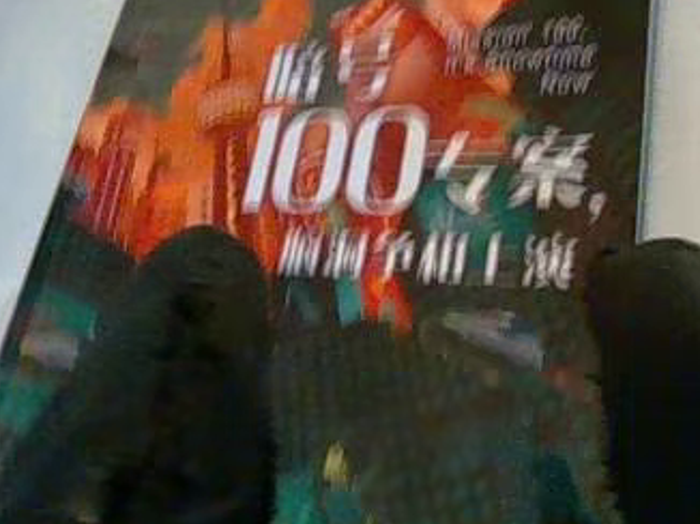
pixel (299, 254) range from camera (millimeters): 182
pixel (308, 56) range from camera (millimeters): 201
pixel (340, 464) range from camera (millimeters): 159
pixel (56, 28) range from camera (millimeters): 256
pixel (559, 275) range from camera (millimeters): 157
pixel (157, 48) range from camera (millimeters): 223
